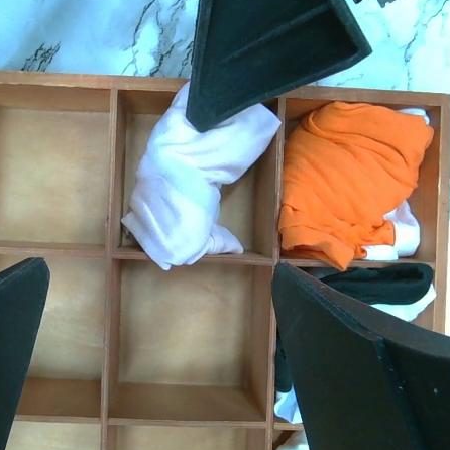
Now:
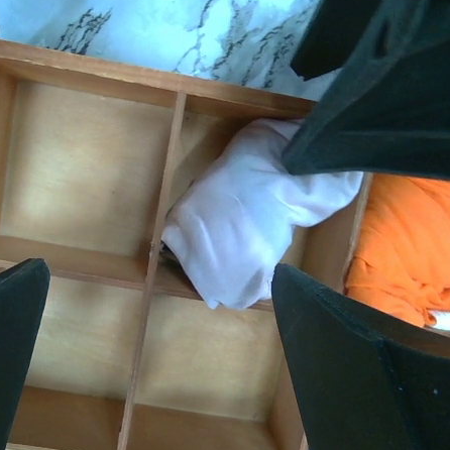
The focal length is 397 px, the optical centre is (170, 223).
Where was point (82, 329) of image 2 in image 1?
[65, 317]
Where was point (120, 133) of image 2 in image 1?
[79, 140]
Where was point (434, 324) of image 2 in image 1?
[365, 256]
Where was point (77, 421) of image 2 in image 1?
[65, 396]
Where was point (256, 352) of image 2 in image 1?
[227, 320]
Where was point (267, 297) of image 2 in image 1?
[214, 253]
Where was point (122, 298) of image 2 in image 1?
[98, 283]
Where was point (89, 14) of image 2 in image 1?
[42, 48]
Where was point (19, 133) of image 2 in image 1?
out of view
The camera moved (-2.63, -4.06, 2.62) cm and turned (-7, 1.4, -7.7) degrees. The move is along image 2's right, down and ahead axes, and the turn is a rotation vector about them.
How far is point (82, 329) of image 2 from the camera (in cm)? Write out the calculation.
Match in image 1: (65, 317)
Lens distortion: small
Without the rotation = (65, 317) rotated by (7, -1.4, 7.7) degrees = (48, 252)
Parallax in y = 252 − 329 = -77 px
Pixels from centre = 252 − 223 = 29 px
Depth = (focal length × move down − pixels from centre × move ahead) / parallax = (397 × (-4.06) − 29 × 2.62) / (-77) = (-1611.82 − 75.98) / (-77) = -1687.8 / (-77) = 21.9 cm
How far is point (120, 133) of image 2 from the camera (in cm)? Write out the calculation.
Match in image 1: (79, 140)
Lens distortion: small
Without the rotation = (79, 140) rotated by (7, -1.4, 7.7) degrees = (81, 74)
Parallax in y = 74 − 133 = -59 px
Pixels from centre = 74 − 223 = -149 px
Depth = (focal length × move down − pixels from centre × move ahead) / parallax = (397 × (-4.06) − (-149) × 2.62) / (-59) = (-1611.82 − (-390.38)) / (-59) = -1221.44 / (-59) = 20.7 cm
